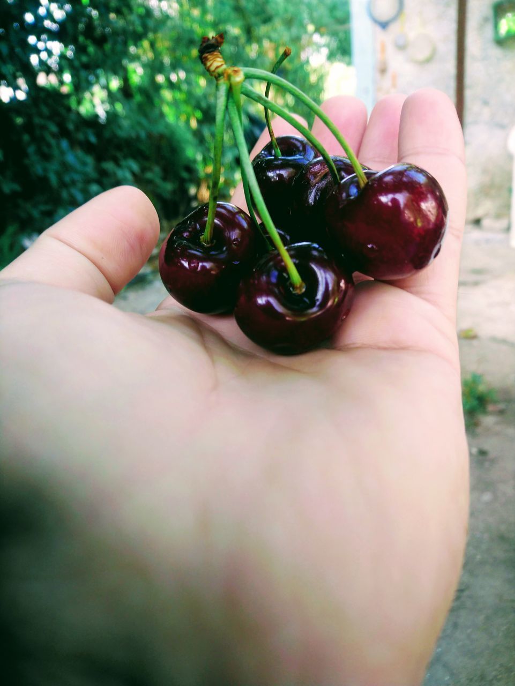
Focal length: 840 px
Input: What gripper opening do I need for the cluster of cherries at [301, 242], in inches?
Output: roughly 2.5in
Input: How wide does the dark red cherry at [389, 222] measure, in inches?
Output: roughly 1.0in
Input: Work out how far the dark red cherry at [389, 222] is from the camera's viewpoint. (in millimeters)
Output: roughly 180mm
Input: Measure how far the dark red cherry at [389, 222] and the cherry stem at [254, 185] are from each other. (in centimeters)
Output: roughly 3.0cm
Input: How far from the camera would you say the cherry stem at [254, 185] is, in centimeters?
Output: roughly 17.6cm
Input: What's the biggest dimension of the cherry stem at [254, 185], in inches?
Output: roughly 1.8in
